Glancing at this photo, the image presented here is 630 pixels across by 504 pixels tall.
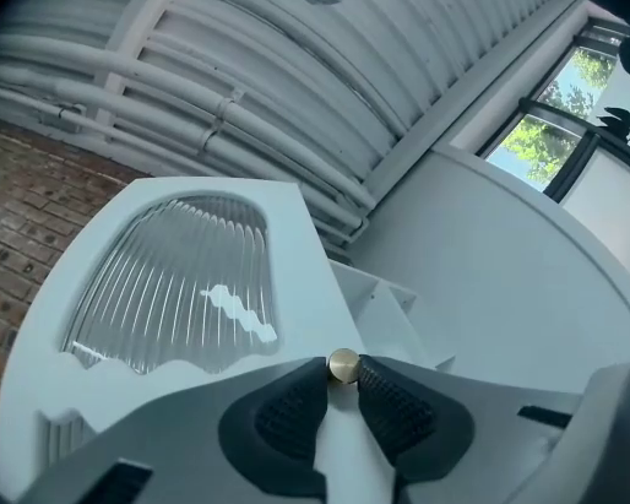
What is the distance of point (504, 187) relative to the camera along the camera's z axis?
0.71 metres

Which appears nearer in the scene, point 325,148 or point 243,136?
point 243,136

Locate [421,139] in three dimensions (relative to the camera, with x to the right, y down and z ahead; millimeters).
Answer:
(783, -895, 1176)

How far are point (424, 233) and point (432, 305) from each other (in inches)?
18.57

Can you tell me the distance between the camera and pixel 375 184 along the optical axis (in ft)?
4.69

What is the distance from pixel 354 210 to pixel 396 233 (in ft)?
1.16

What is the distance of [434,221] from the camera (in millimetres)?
1032

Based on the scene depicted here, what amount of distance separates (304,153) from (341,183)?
276mm

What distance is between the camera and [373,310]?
61.9 centimetres

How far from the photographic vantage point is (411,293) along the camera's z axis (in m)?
0.77

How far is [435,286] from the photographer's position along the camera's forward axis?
35.33 inches

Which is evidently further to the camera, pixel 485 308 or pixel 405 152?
pixel 405 152

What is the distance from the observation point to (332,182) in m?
1.06

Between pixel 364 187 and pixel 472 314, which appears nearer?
pixel 472 314

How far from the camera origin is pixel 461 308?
740 mm

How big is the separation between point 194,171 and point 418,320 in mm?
1333

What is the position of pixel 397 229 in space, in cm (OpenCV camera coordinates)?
(59.4, -16.8, 125.3)

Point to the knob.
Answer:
(343, 367)
